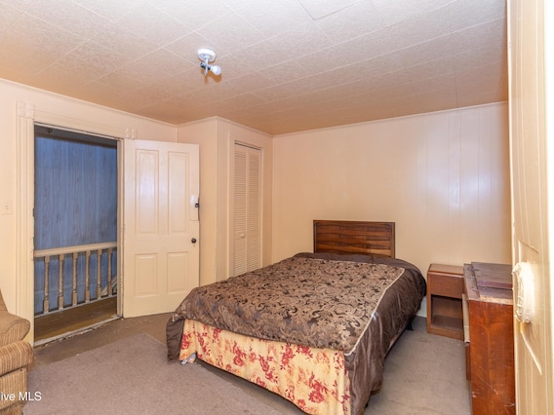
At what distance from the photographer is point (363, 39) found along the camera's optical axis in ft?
6.61

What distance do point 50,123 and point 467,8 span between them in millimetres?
3512

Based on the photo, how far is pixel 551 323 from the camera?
576 millimetres

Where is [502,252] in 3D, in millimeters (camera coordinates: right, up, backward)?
(2387, -480, -3267)

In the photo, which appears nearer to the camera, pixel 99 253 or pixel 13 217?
pixel 13 217

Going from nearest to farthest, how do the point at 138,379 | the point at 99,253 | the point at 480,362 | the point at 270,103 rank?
the point at 480,362, the point at 138,379, the point at 270,103, the point at 99,253

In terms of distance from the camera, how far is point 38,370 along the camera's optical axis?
236 cm

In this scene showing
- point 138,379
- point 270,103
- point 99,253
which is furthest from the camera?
point 99,253

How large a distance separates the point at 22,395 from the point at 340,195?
3696 millimetres

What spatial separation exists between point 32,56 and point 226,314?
2412 mm

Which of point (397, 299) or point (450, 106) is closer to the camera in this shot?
point (397, 299)

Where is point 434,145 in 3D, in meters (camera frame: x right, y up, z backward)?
(1.84, 0.73, -3.58)

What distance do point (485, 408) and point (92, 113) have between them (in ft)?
13.5

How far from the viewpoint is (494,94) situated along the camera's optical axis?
3.03 metres

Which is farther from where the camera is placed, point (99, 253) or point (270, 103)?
point (99, 253)

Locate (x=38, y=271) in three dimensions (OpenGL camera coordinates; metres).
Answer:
(-3.05, -0.81, -3.71)

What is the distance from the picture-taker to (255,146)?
4.39 meters

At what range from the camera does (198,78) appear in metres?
2.59

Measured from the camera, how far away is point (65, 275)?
4.00 metres

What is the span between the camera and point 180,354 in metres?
2.49

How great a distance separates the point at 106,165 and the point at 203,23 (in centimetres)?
345

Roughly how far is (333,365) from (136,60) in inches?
100

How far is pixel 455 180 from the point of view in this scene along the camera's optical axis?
3478mm
